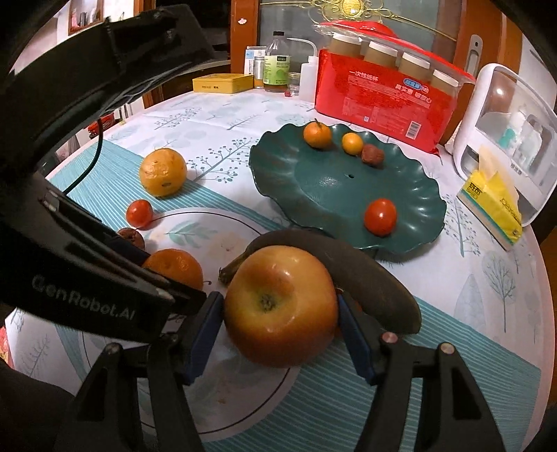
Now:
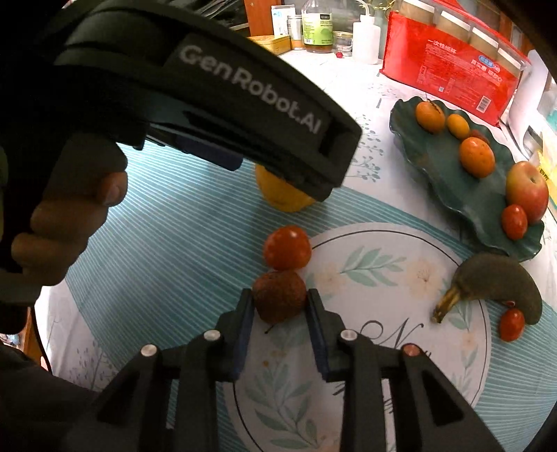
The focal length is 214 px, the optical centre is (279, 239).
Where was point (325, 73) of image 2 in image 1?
[258, 109]
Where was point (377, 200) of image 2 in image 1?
[218, 194]
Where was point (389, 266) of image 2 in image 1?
[200, 234]
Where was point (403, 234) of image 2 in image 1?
[225, 216]
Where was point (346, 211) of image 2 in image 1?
[190, 199]
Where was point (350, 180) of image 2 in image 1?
[208, 181]
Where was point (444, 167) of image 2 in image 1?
[306, 174]
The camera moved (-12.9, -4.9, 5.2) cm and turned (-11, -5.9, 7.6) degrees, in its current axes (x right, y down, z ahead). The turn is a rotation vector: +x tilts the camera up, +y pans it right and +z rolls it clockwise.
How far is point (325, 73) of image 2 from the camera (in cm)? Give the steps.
Same point in image 1: (258, 109)
Lens distortion: too large to triangulate
Depth ≈ 28.6 cm
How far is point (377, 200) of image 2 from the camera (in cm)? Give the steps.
Same point in image 1: (218, 194)
Lens distortion: too large to triangulate
Depth ≈ 15.6 cm
